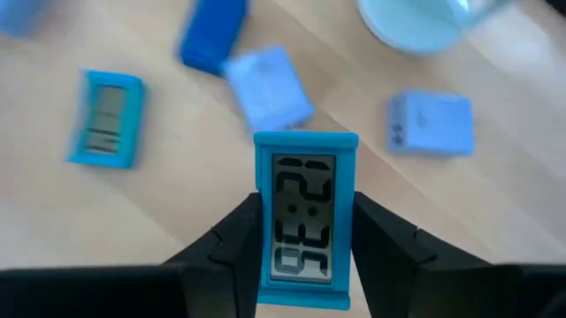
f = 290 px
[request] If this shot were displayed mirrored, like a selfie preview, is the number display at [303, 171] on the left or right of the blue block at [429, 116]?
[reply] right
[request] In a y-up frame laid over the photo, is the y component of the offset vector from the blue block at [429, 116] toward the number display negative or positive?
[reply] negative
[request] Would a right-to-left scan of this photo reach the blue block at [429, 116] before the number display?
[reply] yes
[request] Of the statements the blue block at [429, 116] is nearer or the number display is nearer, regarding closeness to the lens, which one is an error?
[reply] the blue block is nearer
